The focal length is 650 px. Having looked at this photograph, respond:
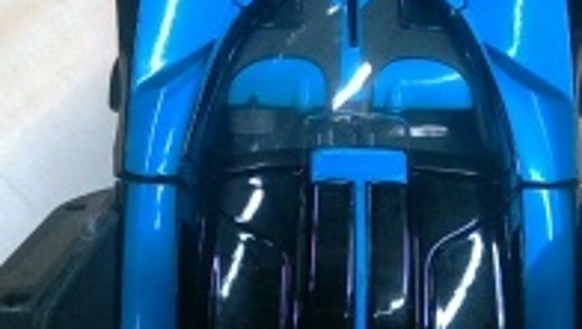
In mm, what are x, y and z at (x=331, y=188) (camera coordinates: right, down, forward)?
(5, 3, 84)

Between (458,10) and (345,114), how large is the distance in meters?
0.022

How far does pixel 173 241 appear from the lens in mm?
87

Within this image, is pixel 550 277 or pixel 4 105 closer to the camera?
pixel 550 277

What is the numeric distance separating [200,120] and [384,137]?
0.025m

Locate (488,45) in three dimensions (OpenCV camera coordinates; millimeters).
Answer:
(27, -16, 91)

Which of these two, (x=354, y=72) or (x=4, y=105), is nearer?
(x=354, y=72)

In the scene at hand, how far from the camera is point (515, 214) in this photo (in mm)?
87

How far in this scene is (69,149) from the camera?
8.43 inches

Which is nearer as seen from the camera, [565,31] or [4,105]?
[565,31]

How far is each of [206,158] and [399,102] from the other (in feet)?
0.090

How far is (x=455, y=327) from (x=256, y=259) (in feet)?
0.090

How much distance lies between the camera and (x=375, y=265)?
82 millimetres

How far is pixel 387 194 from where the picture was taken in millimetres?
84

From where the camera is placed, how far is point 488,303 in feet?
0.276

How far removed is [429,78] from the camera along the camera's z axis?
0.090m

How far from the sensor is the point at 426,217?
85 millimetres

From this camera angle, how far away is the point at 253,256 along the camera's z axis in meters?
0.084

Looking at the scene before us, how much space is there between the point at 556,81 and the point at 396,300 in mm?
38

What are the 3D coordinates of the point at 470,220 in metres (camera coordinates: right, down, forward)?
(0.024, 0.008, 0.086)

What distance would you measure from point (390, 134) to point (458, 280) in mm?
21
